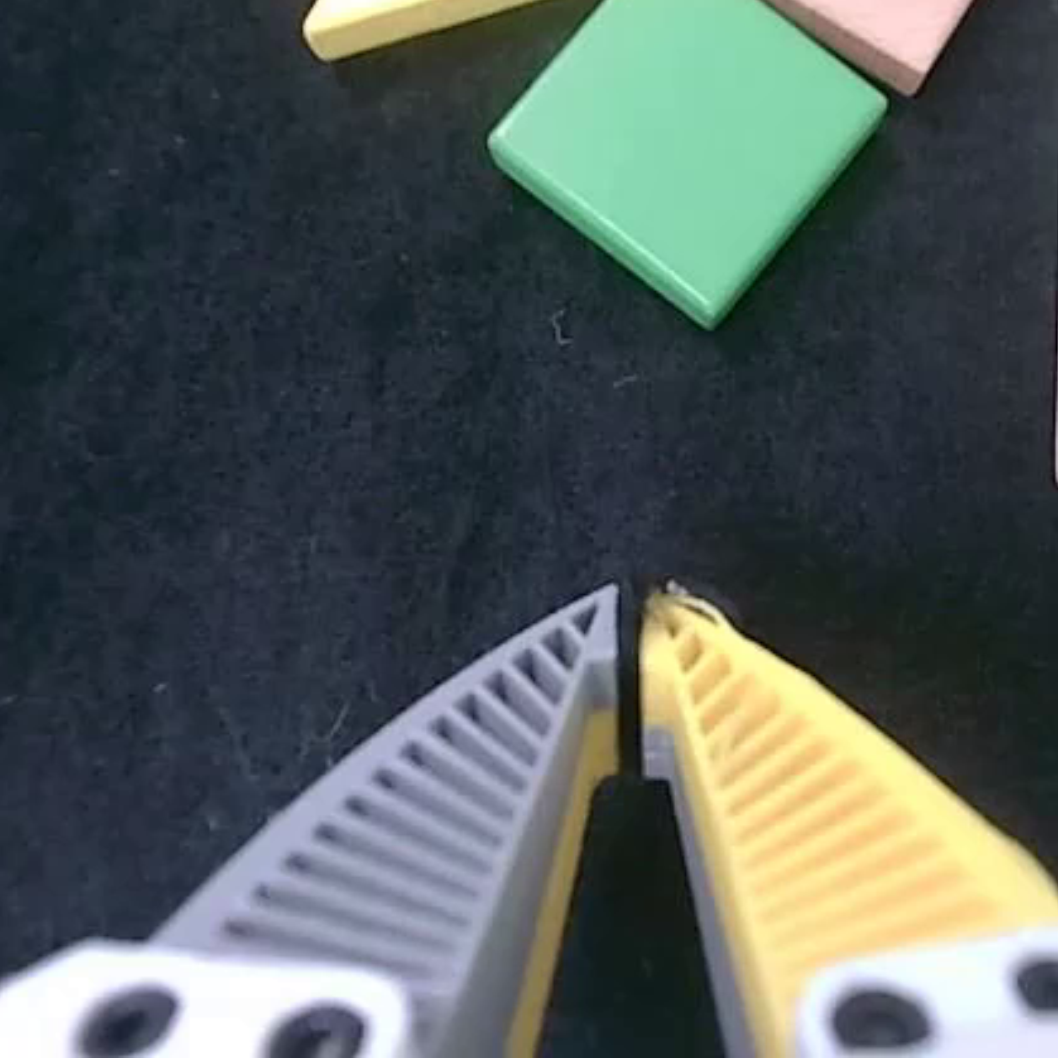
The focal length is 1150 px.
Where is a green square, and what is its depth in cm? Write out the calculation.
Pixel: (690, 124)
Endpoints: (596, 240), (777, 12)
Size in the image = sqrt((777 - 596)^2 + (240 - 12)^2) = 291 px
Physical size: about 3.5 cm
Depth = focal length * physical size / size in the image = 1150 * 3.5 / 291 = 13.8 cm
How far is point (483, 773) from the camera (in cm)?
9.7
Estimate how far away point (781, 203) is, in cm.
13.5
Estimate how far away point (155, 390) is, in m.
0.141
